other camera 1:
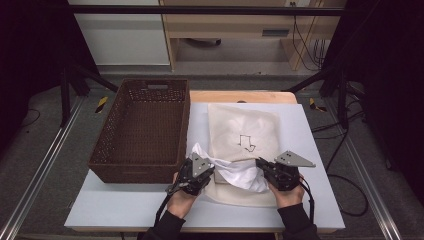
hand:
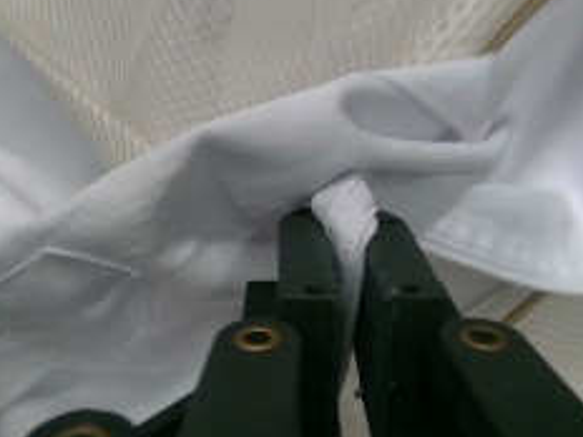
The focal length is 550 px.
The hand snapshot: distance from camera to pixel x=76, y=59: 7.6 inches
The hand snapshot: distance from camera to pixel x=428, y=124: 4.6 inches
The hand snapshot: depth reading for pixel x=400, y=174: 4.7 inches
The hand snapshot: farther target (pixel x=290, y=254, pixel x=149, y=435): pixel x=290, y=254
